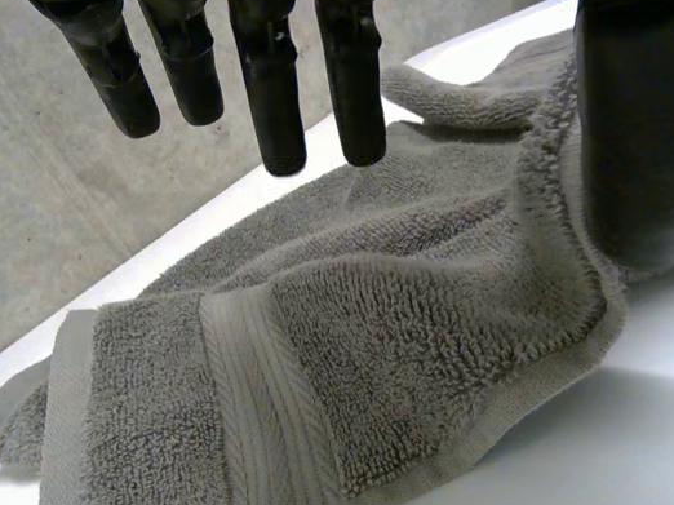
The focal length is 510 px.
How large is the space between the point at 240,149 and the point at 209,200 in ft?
0.309

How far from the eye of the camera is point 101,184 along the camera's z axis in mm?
653

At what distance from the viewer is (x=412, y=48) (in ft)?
3.208

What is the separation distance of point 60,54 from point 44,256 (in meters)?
0.246

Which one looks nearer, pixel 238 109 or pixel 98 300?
pixel 98 300

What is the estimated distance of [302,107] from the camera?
0.832m

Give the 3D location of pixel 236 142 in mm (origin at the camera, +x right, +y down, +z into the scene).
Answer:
(-149, -164, 764)

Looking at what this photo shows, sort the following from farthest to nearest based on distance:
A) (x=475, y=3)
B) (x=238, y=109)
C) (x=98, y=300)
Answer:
(x=475, y=3) → (x=238, y=109) → (x=98, y=300)

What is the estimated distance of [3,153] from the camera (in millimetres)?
590

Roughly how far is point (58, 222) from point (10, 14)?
24.2 cm

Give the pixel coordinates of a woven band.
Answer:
[266, 416]

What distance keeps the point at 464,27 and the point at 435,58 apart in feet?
1.037

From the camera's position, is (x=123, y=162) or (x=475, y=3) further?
(x=475, y=3)

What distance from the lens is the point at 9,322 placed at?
0.593 m

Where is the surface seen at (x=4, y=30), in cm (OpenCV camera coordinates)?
(-38.0, -25.4, 59.2)

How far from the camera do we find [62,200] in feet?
2.057

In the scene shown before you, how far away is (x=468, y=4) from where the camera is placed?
1073 mm

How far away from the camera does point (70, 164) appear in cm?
63.2
